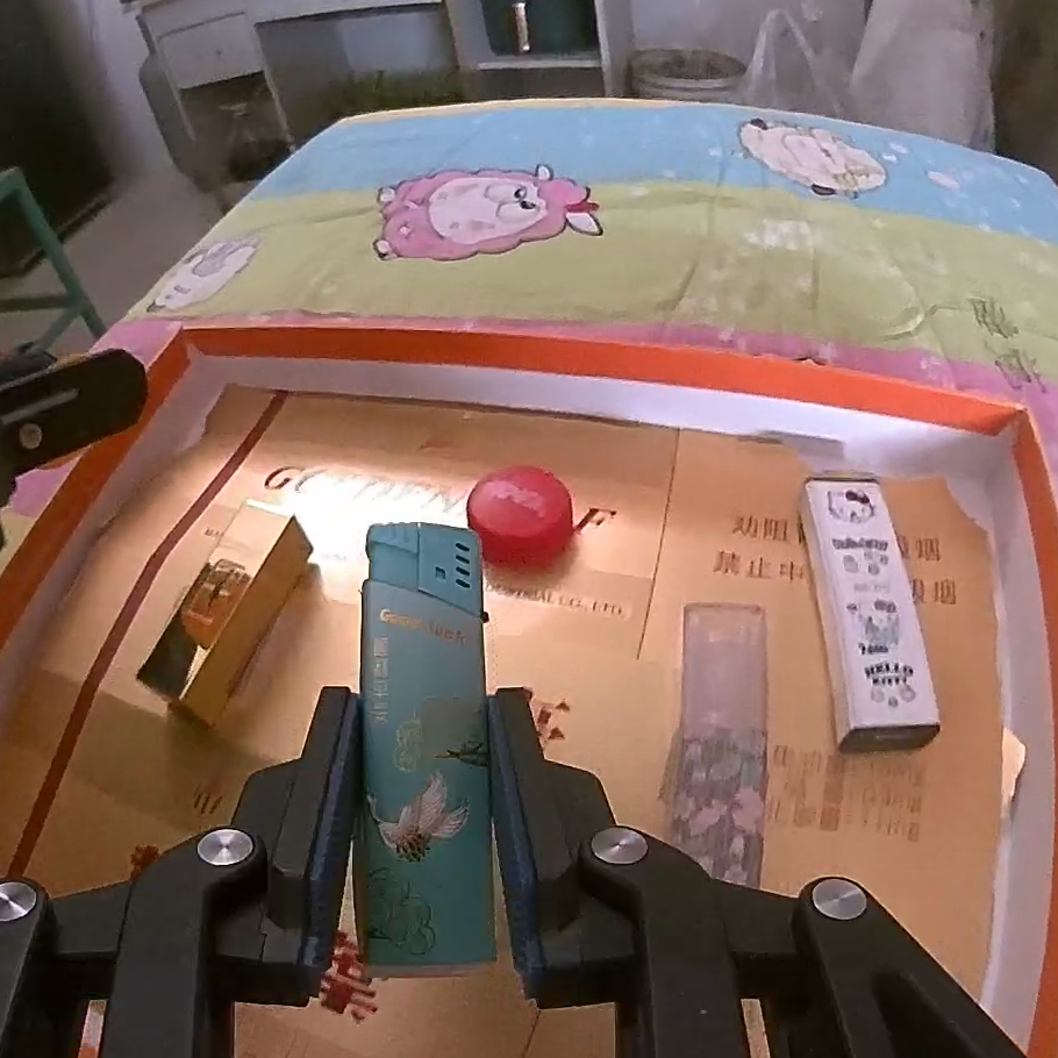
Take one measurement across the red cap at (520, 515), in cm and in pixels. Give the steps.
Actual span ≈ 3.1 cm
Edges: (512, 467), (531, 572)
Apparent span = √((531 - 512)² + (572 - 467)²) = 107 px
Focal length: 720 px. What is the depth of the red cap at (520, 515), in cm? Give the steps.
Distance from the camera = focal length × actual span / apparent span = 720 × 3.1 / 107 = 20.9 cm
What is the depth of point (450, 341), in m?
0.227
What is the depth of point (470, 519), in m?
0.200
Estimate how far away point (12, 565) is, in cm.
20.5
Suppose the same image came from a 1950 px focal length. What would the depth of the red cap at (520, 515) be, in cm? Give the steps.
Distance from the camera = focal length × actual span / apparent span = 1950 × 3.1 / 107 = 56.5 cm
